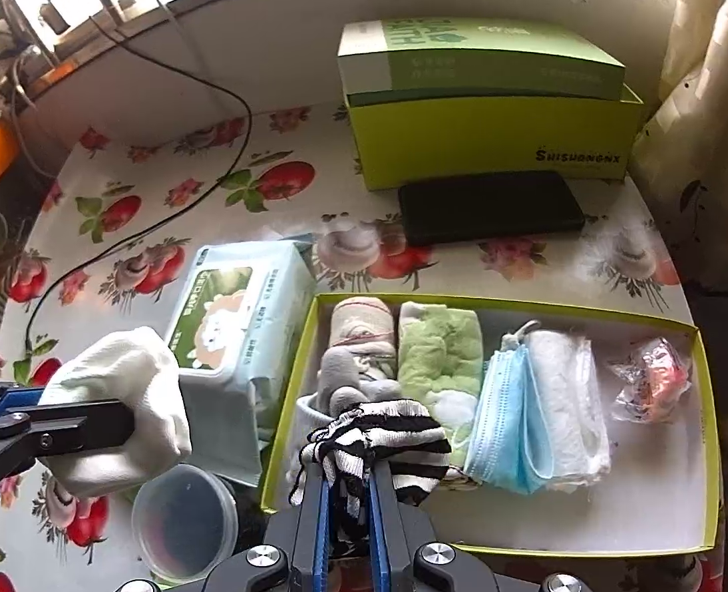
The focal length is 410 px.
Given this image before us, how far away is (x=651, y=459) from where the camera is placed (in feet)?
0.677

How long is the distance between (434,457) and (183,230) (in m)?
0.394

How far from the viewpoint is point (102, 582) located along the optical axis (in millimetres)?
217

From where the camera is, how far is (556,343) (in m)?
0.244

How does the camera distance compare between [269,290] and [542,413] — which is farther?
[269,290]

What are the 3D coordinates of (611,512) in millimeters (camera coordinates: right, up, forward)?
(158, -125, 194)

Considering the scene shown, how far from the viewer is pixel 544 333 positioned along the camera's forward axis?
24.9 centimetres

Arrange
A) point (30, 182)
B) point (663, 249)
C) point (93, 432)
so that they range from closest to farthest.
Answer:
point (93, 432), point (663, 249), point (30, 182)

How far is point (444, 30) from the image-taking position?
1.037 feet

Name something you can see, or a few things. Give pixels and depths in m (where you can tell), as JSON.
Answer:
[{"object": "black-and-white striped sock", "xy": [383, 441], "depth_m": 0.115}, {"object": "small packet", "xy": [650, 378], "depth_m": 0.214}, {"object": "clear cup", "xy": [185, 523]}, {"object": "green cloth", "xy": [441, 355], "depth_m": 0.239}]

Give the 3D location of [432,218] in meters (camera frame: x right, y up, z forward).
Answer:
(0.059, 0.068, 0.350)

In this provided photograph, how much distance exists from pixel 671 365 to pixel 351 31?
0.388 metres

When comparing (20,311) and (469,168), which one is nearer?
(469,168)

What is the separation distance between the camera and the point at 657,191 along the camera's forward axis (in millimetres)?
342

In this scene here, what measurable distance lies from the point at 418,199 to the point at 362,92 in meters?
0.110

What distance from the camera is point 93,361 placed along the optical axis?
133mm

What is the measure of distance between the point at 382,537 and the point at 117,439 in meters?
0.112

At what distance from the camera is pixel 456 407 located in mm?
224
